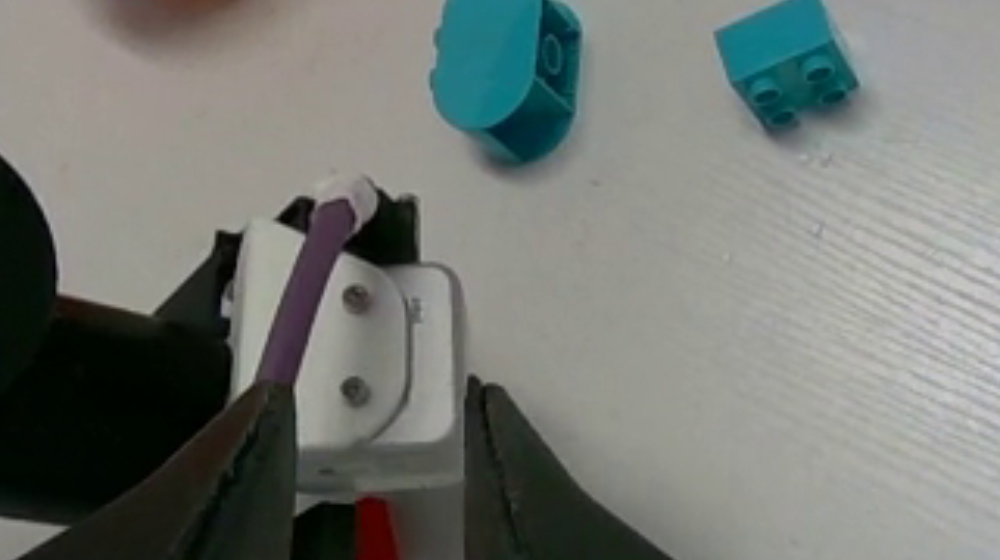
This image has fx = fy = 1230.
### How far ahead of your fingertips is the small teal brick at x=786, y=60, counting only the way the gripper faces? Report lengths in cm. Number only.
18.6

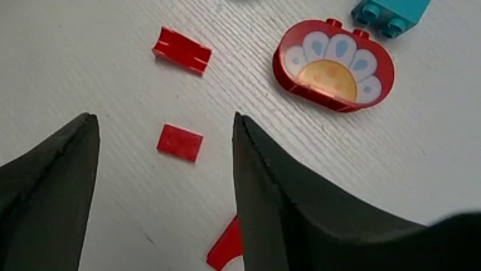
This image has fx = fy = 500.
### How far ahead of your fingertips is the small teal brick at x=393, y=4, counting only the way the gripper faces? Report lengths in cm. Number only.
11.7

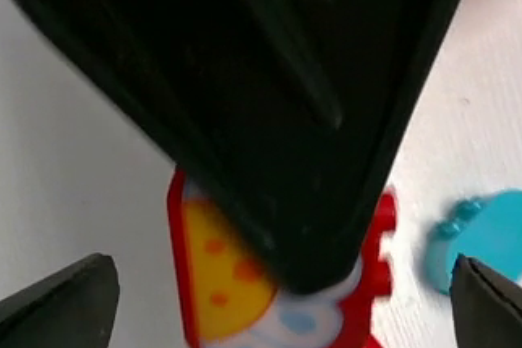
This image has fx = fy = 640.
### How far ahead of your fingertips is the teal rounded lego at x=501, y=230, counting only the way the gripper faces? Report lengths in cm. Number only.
10.5

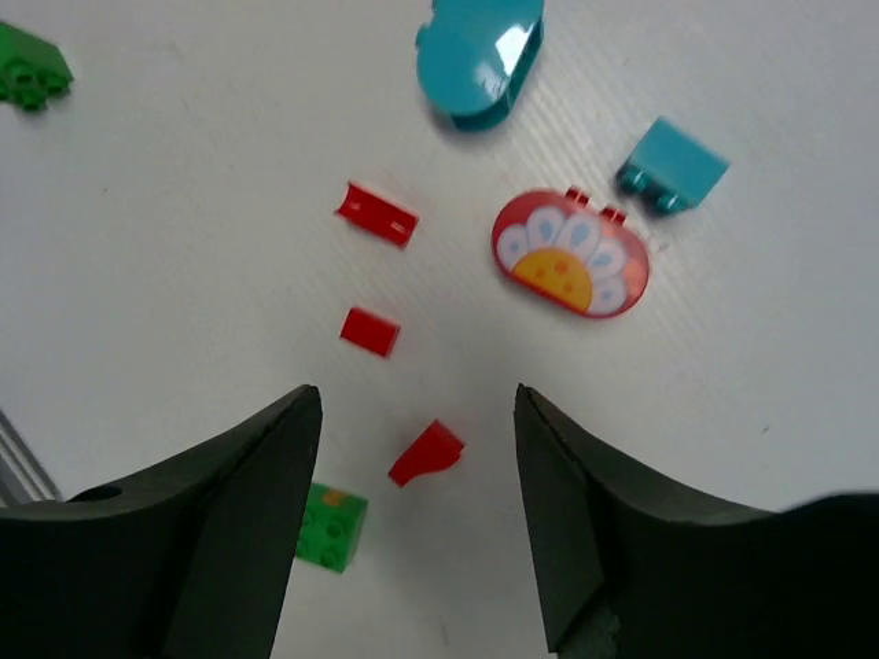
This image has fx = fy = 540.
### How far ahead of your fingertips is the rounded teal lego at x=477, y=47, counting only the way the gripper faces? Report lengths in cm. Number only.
13.4

